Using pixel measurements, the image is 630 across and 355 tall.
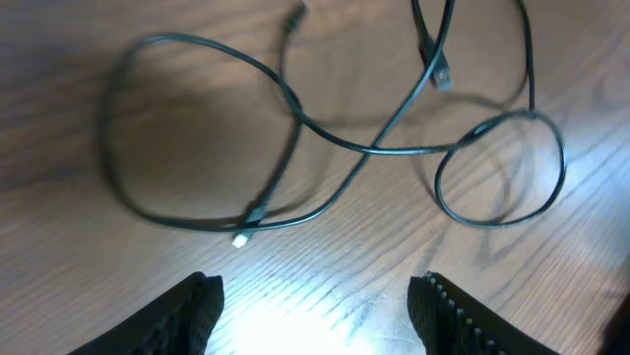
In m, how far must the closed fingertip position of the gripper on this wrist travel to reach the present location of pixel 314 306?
0.138

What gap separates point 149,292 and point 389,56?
245 mm

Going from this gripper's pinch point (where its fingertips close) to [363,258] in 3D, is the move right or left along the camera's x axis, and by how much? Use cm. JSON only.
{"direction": "right", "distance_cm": 3.5}

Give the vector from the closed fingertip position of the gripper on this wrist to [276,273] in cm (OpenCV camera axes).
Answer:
(-2.7, 3.1, 12.1)

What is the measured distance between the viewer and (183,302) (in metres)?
0.078

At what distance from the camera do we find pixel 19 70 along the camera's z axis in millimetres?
181

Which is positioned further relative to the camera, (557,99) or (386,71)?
(557,99)

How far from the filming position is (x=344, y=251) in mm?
233

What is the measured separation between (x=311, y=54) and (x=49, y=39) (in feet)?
0.538

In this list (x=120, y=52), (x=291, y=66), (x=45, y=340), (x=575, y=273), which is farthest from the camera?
(x=575, y=273)

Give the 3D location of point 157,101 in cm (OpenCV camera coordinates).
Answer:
(-10.2, -4.9, 20.3)

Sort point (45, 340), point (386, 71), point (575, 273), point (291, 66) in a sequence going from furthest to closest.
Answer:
point (575, 273) → point (386, 71) → point (291, 66) → point (45, 340)

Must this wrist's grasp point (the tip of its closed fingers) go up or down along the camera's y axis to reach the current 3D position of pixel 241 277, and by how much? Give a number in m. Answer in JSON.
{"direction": "down", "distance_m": 0.031}

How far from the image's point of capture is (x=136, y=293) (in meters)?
0.188

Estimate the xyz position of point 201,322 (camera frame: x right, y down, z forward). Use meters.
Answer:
(-0.033, 0.041, 0.090)

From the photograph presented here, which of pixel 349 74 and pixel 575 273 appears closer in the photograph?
pixel 349 74

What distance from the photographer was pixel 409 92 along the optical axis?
26.7 cm

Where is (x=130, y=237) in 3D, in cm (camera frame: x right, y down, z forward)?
(-11.2, 3.5, 19.0)

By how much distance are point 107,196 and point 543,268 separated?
360mm

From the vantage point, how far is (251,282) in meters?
0.210

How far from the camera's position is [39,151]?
0.180m

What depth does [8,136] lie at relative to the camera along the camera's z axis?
177 mm

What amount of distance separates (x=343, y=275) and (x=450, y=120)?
0.530ft

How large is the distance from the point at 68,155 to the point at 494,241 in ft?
1.061

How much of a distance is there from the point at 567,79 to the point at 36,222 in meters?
0.468

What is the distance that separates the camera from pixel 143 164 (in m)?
0.197
